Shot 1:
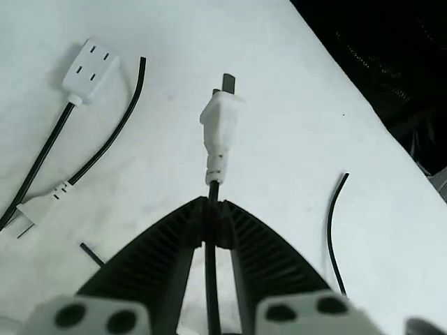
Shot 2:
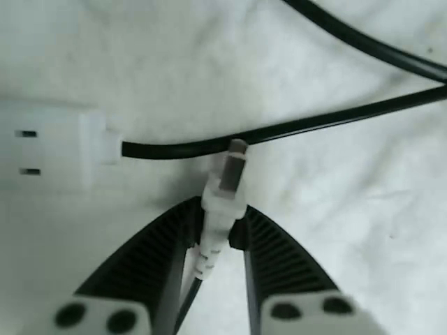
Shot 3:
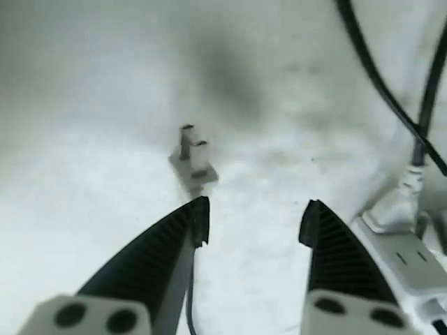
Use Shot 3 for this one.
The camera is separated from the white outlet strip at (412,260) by 147 mm.
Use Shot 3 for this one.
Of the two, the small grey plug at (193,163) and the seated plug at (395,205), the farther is the seated plug.
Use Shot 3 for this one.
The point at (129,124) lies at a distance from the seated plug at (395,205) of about 131 mm.
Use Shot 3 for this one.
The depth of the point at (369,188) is 162 mm.
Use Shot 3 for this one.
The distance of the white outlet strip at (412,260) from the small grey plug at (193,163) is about 111 mm.
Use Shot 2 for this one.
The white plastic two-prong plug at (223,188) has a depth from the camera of 112 mm.
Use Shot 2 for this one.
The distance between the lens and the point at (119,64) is 112 mm.
